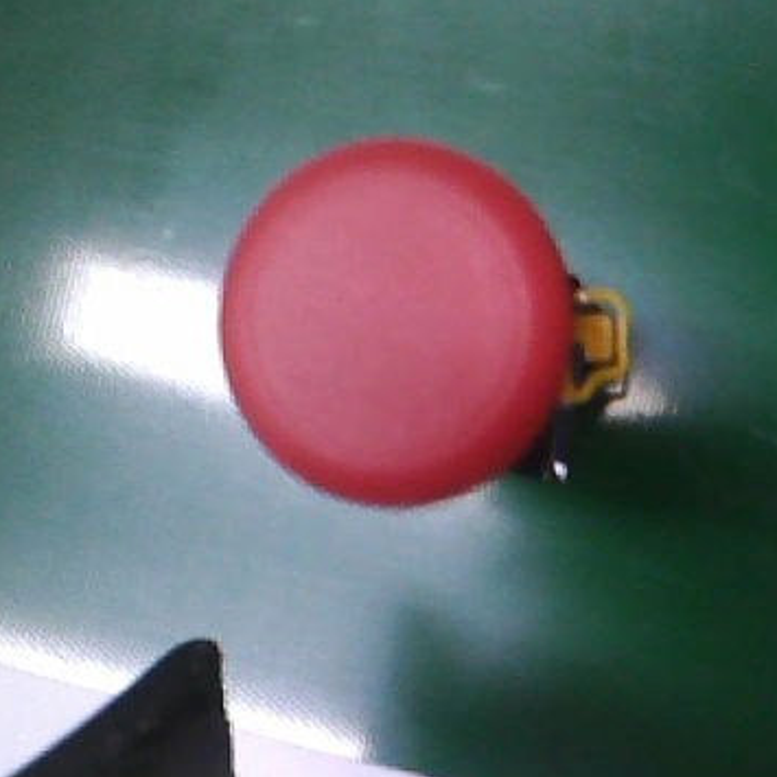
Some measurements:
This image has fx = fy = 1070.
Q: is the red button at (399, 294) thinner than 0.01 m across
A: No.
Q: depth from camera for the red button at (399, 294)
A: 87 mm.
